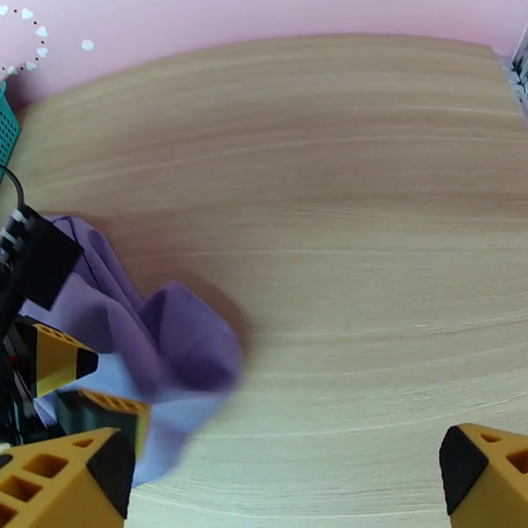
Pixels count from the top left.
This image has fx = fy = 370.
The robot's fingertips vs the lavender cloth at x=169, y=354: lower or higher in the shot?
lower
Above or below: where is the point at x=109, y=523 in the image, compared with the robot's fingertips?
below
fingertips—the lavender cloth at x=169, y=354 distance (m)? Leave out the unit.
0.261
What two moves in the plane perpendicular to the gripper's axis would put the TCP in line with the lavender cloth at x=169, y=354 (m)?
left: 0.107 and down: 0.132
